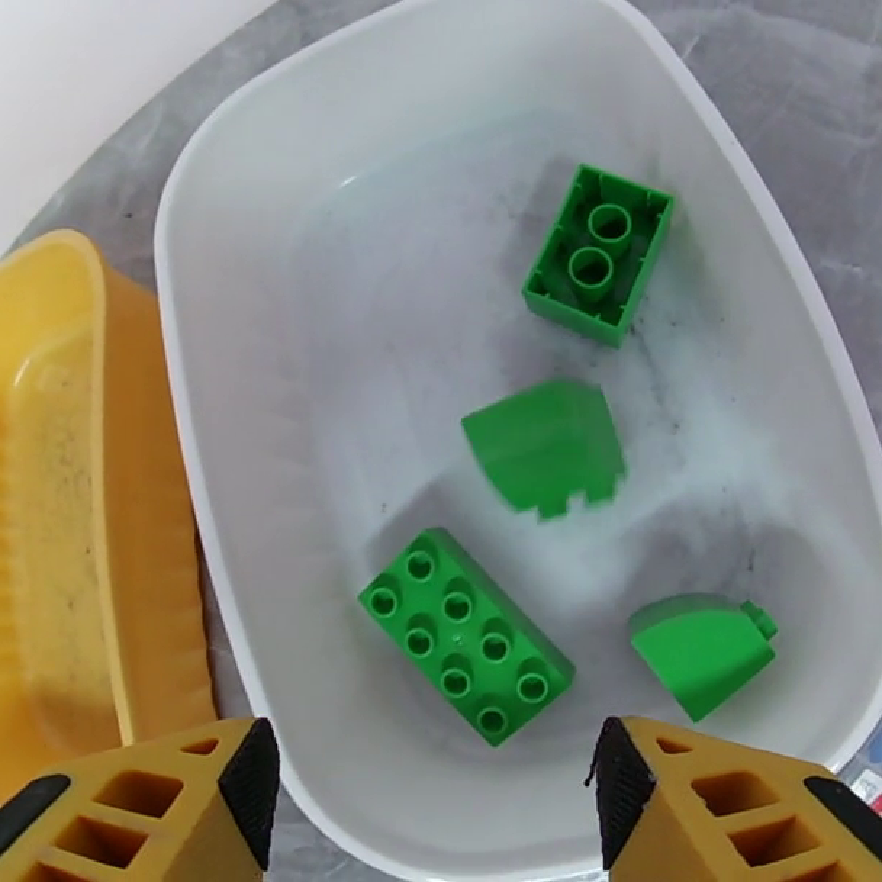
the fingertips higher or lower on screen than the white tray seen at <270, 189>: lower
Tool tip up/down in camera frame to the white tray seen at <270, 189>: up
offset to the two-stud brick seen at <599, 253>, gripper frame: 47 mm right, 57 mm up and 118 mm forward
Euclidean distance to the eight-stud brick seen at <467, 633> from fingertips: 82 mm
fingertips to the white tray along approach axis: 164 mm
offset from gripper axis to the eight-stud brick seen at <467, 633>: 9 mm right and 42 mm down
